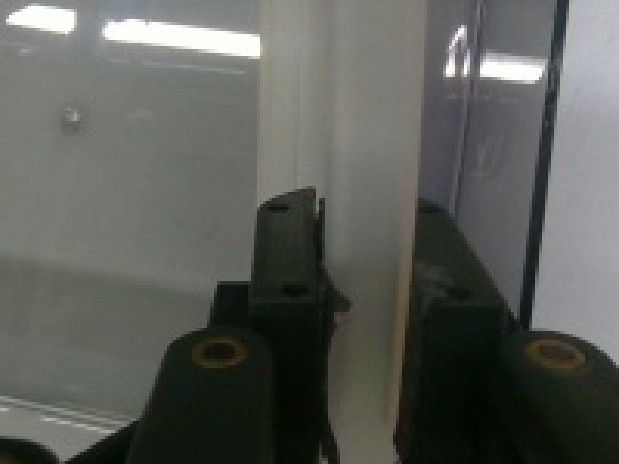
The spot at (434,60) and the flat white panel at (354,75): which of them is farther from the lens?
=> spot at (434,60)
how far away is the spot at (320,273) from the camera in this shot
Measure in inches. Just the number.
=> 3.3
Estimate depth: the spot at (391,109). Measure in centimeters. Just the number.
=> 7.0
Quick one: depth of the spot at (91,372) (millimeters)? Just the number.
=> 190
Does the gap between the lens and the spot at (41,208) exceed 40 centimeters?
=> no
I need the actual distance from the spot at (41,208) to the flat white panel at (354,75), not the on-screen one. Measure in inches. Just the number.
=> 6.0
